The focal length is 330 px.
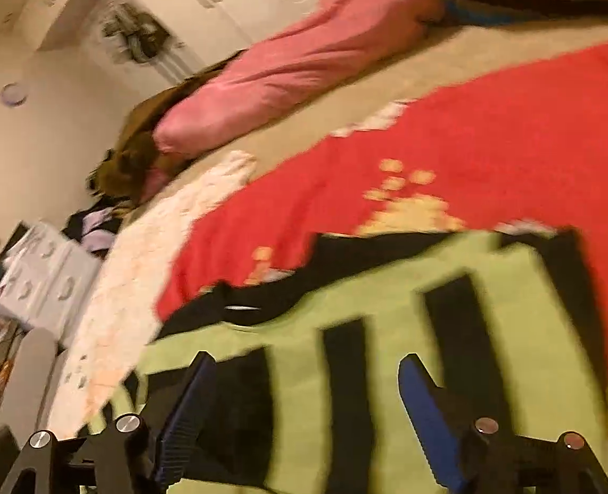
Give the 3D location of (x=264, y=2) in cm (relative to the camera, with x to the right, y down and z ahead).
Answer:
(-29.1, -180.7, 188.8)

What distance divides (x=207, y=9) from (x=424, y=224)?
254.1cm

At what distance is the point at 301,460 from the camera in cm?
19.5

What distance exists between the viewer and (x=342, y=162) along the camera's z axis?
39.2 cm

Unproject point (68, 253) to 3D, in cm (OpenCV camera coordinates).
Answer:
(-127.7, 0.2, 144.1)

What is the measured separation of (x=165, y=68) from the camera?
268.3cm

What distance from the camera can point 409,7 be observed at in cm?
50.1

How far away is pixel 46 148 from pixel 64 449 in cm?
264.2

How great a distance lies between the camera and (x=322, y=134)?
20.74 inches

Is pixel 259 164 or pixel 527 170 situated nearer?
pixel 527 170

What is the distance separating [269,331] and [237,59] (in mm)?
805

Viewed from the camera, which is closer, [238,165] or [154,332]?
[154,332]

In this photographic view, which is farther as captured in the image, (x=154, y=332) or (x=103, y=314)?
(x=103, y=314)

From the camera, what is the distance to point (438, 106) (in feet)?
1.14

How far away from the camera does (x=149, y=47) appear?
95.76 inches

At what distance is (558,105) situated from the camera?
0.24m

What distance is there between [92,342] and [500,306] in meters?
0.77
